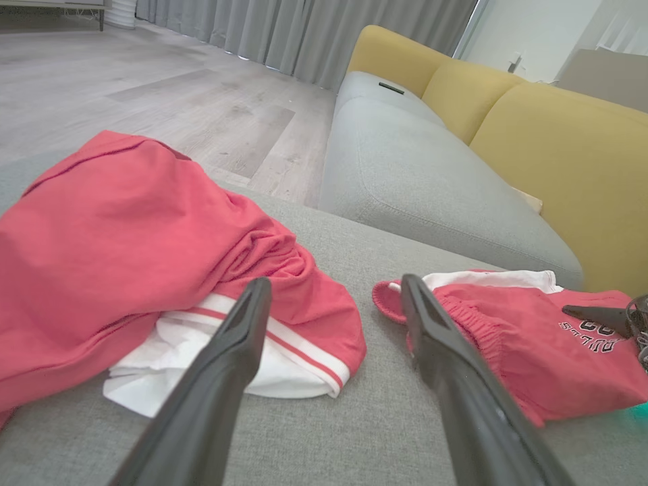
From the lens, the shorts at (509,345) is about 20.2 cm away.
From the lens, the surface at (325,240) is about 34.6 cm away.
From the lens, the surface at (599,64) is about 133.4 cm away.
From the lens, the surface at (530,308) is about 31.3 cm away.
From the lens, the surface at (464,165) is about 92.3 cm away.
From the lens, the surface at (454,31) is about 313.5 cm away.
